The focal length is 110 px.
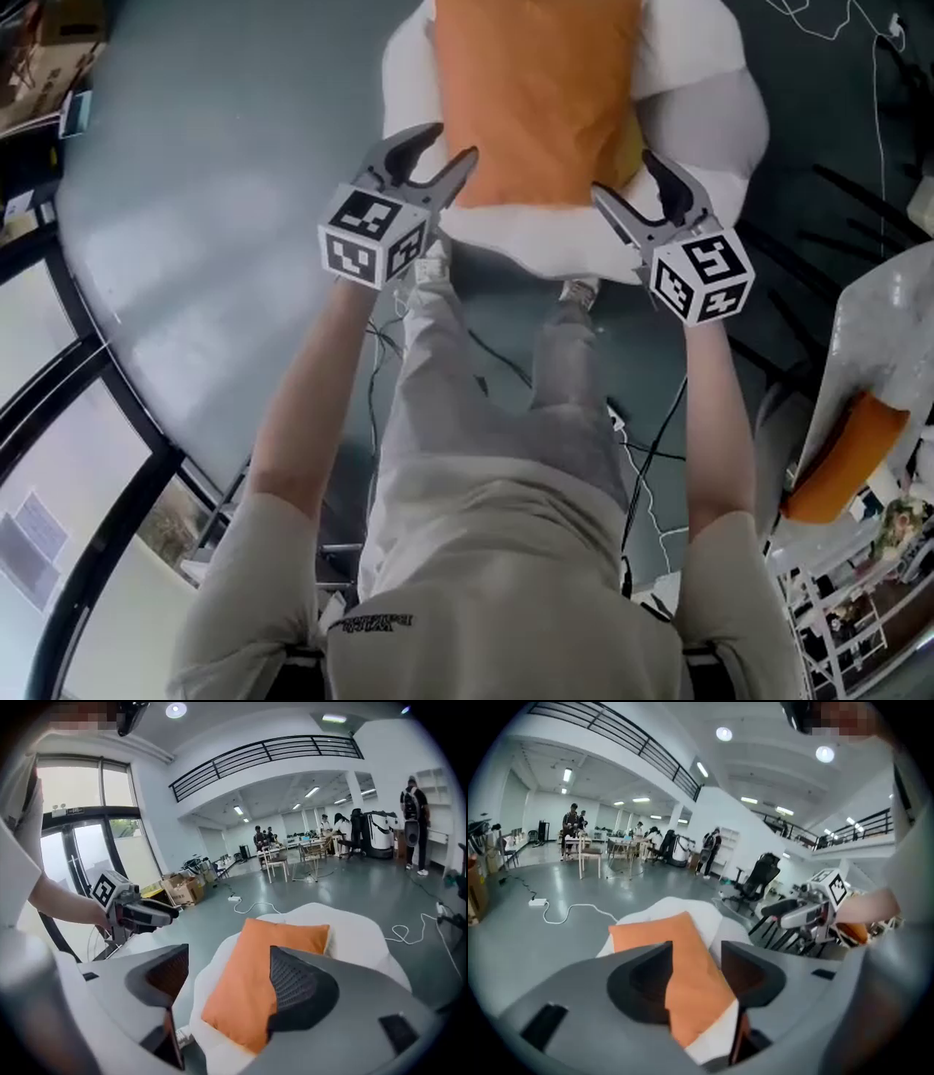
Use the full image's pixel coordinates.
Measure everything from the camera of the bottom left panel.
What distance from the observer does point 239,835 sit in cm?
584.2

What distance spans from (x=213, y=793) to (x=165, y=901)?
306.4 cm

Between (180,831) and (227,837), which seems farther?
(227,837)

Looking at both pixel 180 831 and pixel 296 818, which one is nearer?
pixel 180 831

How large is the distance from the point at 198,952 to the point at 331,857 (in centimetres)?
359.2

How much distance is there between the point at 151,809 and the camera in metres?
2.148

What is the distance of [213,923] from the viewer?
152.1cm

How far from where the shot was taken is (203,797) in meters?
2.673

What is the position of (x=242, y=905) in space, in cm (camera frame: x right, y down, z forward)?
(14.5, 26.1, 173.6)

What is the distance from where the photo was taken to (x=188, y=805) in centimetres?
284.2

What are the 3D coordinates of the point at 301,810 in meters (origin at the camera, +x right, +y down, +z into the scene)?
(3.798, -4.362, 5.112)

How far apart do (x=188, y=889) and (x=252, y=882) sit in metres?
1.398

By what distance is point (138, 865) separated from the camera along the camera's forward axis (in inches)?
84.83

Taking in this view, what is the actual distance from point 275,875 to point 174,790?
4.146 metres

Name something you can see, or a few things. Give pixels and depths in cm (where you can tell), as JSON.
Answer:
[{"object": "pillow", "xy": [264, 971], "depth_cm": 33.7}, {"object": "seat", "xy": [359, 929]}]

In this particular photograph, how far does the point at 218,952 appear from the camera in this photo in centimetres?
57.0

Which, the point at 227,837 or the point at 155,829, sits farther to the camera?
the point at 227,837

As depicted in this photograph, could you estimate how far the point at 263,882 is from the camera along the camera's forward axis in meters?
2.365
